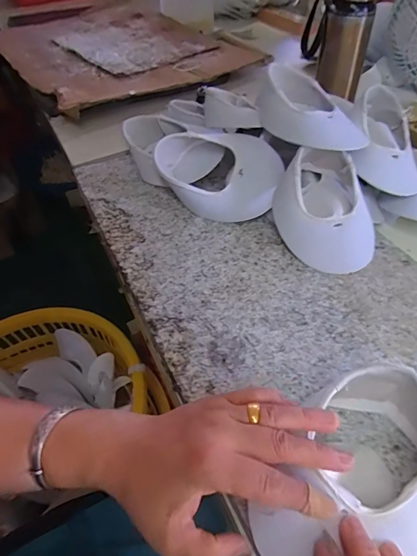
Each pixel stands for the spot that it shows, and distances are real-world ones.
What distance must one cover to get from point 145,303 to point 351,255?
230mm

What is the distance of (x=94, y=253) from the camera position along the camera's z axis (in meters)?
1.556

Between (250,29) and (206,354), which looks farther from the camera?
(250,29)

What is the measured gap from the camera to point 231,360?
0.365m

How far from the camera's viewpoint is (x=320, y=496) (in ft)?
0.809

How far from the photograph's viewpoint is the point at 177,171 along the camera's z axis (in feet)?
1.761

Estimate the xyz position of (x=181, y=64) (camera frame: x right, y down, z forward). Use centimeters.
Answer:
(-5.7, -45.3, 83.1)

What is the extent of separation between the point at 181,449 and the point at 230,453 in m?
0.031

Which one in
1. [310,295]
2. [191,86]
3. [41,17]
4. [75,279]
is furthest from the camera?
[75,279]

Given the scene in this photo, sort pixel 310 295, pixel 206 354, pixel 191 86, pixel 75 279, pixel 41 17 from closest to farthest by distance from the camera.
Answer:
pixel 206 354
pixel 310 295
pixel 191 86
pixel 41 17
pixel 75 279

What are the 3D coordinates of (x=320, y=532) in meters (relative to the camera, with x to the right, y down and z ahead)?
(0.070, 0.159, 0.253)

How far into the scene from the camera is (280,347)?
37.2 cm

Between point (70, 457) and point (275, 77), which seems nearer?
point (70, 457)

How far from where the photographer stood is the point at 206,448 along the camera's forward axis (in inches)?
9.95

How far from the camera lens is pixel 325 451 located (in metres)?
0.265

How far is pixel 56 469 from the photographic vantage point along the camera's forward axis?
28.6 cm

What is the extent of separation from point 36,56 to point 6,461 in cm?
91.0

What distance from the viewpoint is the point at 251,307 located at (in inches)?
16.00

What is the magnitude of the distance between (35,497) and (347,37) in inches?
36.03

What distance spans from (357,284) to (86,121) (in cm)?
58.9

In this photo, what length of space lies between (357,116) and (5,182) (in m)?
1.545

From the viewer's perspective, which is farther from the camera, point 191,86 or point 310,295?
point 191,86

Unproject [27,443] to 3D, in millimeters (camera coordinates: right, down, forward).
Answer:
(-128, 118, 296)
